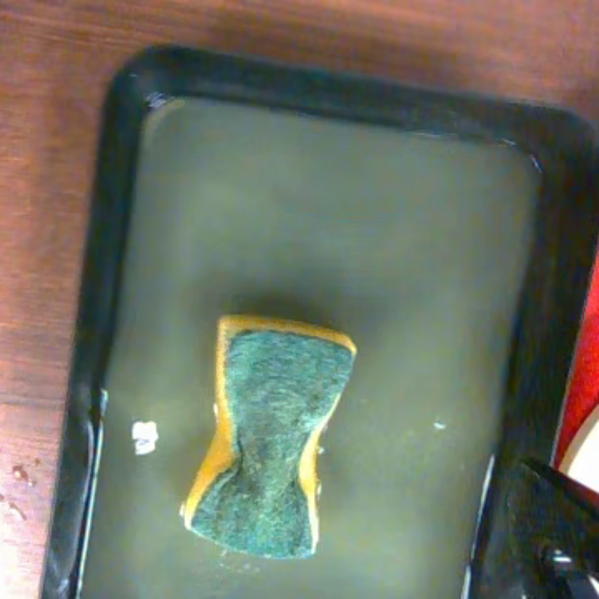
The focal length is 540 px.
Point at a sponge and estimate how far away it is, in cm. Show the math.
Location: (285, 360)
Edges: (246, 551), (290, 321)
Size in pixels = sqrt((290 - 246)**2 + (551 - 321)**2) = 234 px
True size ~ 9.5 cm
Depth = focal length * true size / size in pixels = 540 * 9.5 / 234 = 21.9 cm
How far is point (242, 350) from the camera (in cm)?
21.4
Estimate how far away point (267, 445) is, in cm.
21.6
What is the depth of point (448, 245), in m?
0.24
